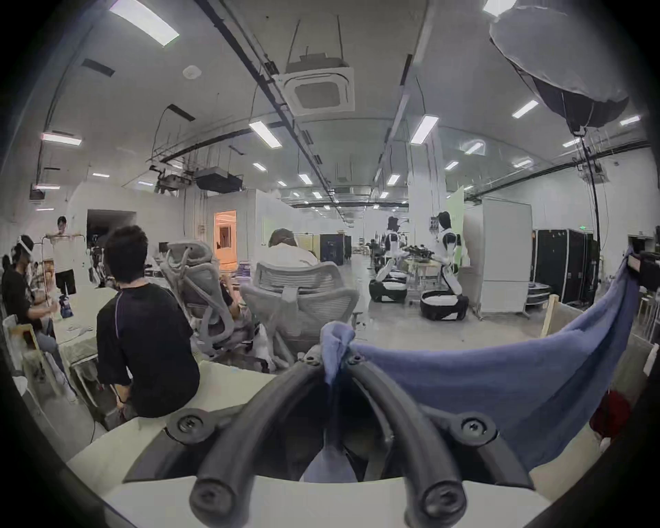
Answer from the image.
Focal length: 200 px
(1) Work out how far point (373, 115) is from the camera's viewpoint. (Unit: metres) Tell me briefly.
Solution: Somewhere near 4.57m.
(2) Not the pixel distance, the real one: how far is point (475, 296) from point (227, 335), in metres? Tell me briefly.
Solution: Close to 3.28m.
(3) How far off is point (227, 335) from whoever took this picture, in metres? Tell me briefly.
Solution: Roughly 1.19m.
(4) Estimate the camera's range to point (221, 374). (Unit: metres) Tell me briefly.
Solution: It's roughly 0.78m from the lens.
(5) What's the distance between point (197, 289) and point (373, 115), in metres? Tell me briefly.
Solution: I'd say 6.10m.
